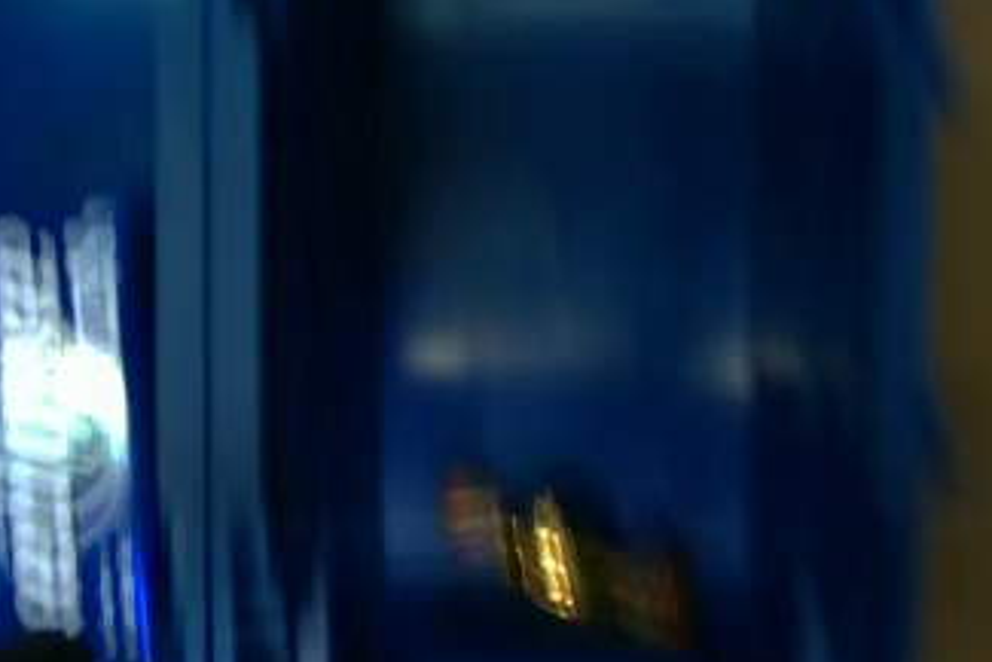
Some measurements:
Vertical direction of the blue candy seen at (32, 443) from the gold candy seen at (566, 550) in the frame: up
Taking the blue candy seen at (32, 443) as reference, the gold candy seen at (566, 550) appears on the right side in the photo.
